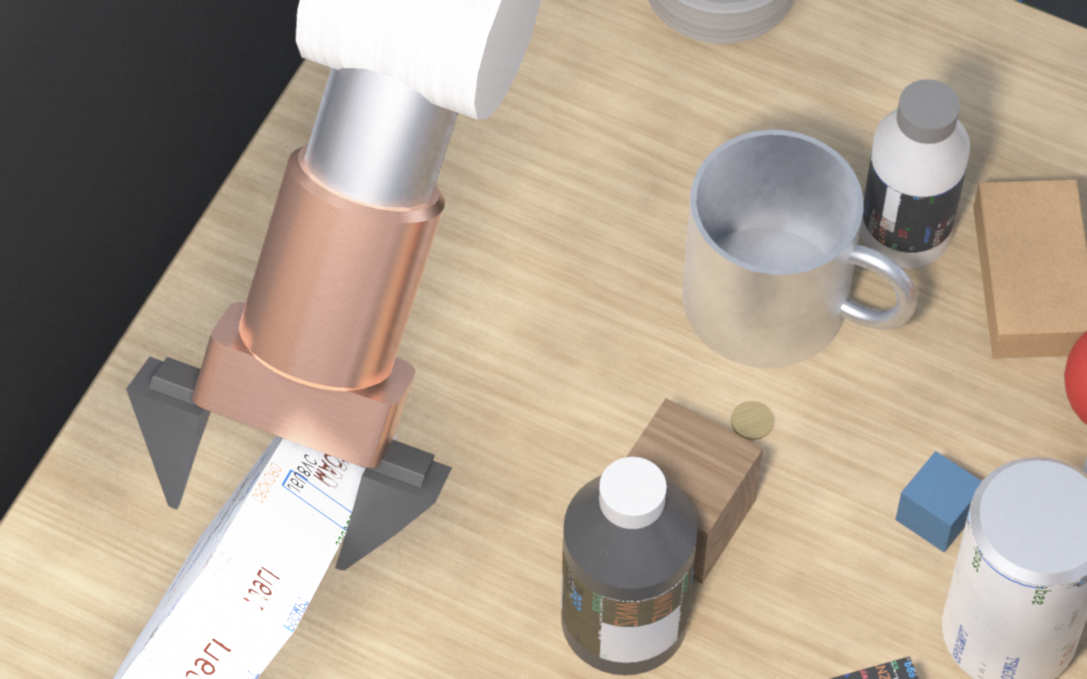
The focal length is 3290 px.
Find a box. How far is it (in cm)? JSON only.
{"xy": [250, 569], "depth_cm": 121.5}
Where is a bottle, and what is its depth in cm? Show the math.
Location: (915, 176)
Endpoints: (870, 164), (962, 182)
Size in pixels = √((962 − 870)² + (182 − 164)²) = 94 px
Real size ≈ 4.7 cm
Depth = focal length × real size / size in pixels = 3290 × 4.7 / 94 = 164.5 cm
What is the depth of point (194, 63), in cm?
199.9
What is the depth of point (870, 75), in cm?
177.1
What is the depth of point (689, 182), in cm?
173.6
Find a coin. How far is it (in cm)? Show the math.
Location: (752, 420)
Endpoints: (731, 420), (774, 420)
Size in pixels = 774 − 731 = 43 px
Real size ≈ 2.1 cm
Depth = focal length × real size / size in pixels = 3290 × 2.1 / 43 = 160.7 cm
